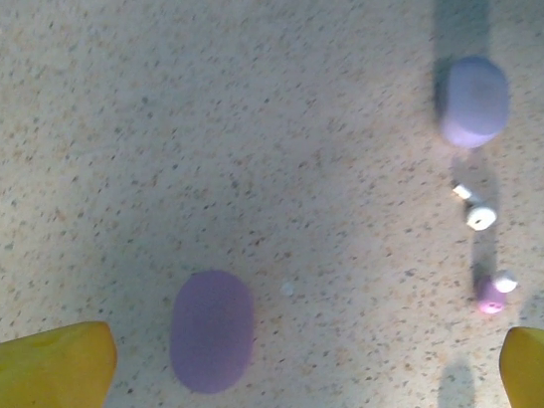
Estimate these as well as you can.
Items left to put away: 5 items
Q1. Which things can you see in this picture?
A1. Two purple rounded objects, small white and pink pieces, yellow gripper fingers, speckled surface

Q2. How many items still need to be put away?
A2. There are 5 items left to put away.

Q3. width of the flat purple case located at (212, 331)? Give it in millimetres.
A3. 40 millimeters.

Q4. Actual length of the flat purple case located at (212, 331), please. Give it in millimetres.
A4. 58 millimeters.

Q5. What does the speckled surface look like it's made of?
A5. It looks like terrazzo or a similar speckled stone.

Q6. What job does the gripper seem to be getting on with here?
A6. Probably picking up or sorting small items

